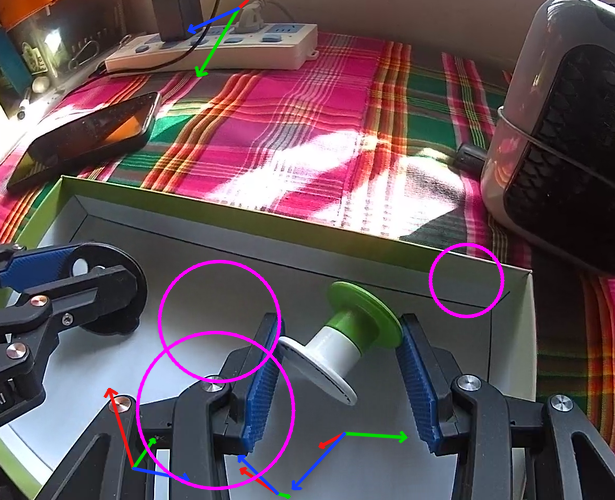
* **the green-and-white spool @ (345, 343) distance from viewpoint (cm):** 10
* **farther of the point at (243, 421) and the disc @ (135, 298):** disc @ (135, 298)
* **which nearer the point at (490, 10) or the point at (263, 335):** point at (263, 335)
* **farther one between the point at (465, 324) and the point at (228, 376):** point at (465, 324)
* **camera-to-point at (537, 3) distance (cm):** 21
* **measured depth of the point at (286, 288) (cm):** 14
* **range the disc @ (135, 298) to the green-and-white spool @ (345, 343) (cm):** 10
